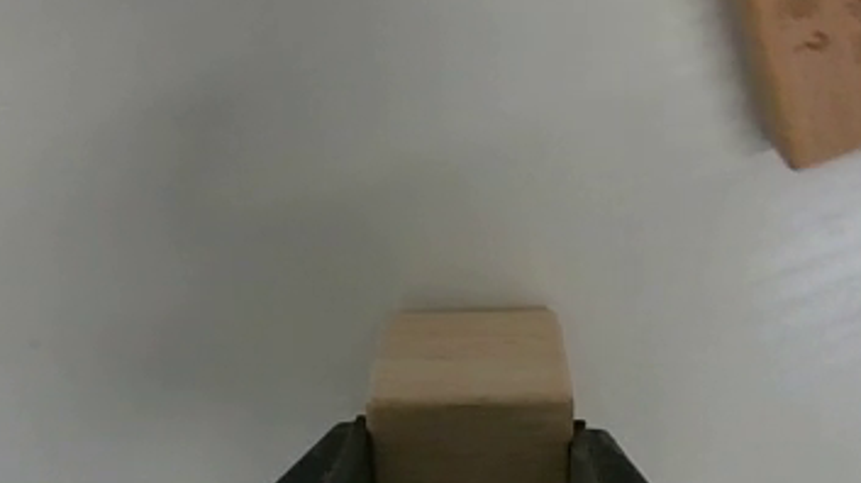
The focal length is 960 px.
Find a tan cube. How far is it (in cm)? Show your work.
Location: (471, 386)
Opposite edges: (371, 435), (569, 435)
Apparent span = 569 - 371 = 198 px
Physical span: about 2.9 cm
Depth = focal length * physical span / apparent span = 960 * 2.9 / 198 = 14.1 cm
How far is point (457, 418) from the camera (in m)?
0.139
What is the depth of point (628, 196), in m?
0.155
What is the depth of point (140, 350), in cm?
16.9
